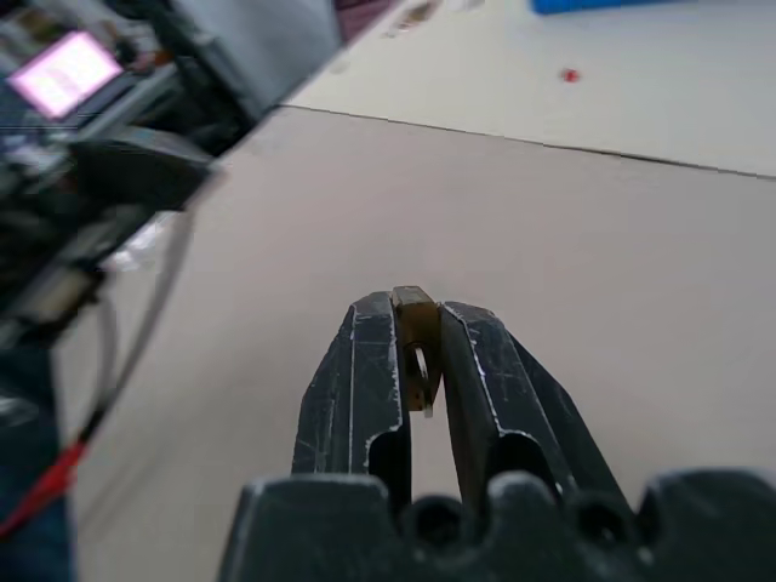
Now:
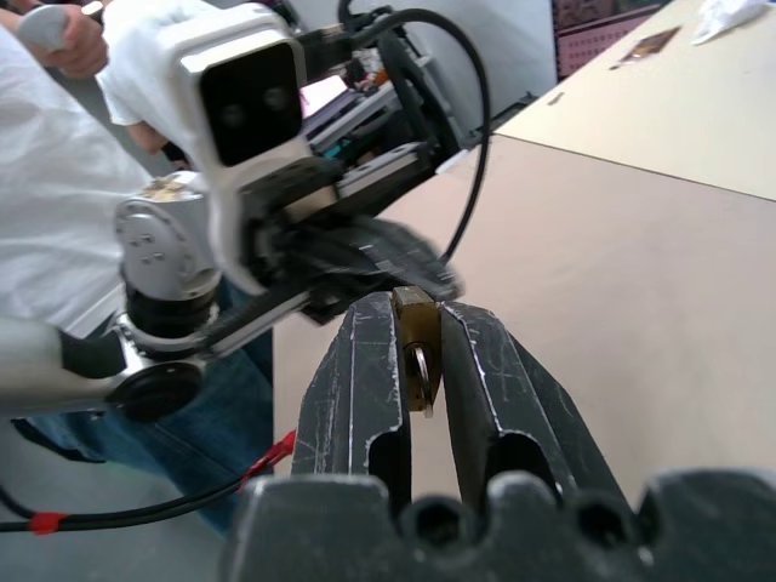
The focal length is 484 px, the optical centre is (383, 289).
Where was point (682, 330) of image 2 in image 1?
[477, 271]
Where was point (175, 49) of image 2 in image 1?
out of view
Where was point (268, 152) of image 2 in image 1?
out of view
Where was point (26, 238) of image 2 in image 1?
out of view
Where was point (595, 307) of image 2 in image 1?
[400, 263]
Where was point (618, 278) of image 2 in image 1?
[417, 232]
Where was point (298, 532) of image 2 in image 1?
on the gripper
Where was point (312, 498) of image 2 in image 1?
on the gripper
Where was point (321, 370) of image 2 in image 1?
on the gripper
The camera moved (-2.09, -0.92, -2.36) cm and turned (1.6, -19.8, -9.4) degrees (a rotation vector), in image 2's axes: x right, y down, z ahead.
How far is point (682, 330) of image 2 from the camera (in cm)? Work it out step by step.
In image 1: (477, 271)
Lens distortion: small
With the camera's turn undone = (477, 271) rotated by (-1.6, 19.8, 9.4) degrees = (671, 316)
Disparity in y = 316 - 330 = -14 px
Pixels from centre = 316 - 289 = 27 px
Depth = (focal length * move down - pixels from centre * move ahead) / disparity = (484 * (-0.92) - 27 * (-2.36)) / (-14) = (-445.28 - (-63.72)) / (-14) = -381.56 / (-14) = 27.3 cm
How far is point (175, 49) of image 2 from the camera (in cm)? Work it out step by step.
In image 1: out of view, so can't triangulate
Estimated depth ~ 15.8 cm
